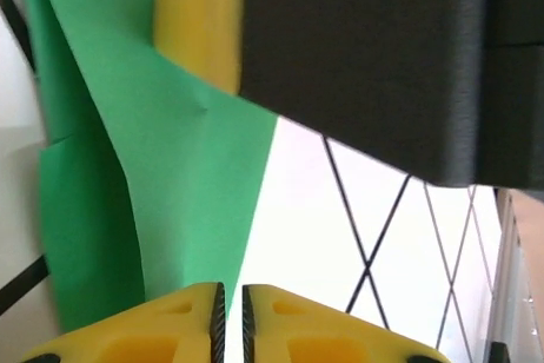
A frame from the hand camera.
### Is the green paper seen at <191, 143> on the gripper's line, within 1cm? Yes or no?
no

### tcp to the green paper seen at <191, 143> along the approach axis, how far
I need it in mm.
38

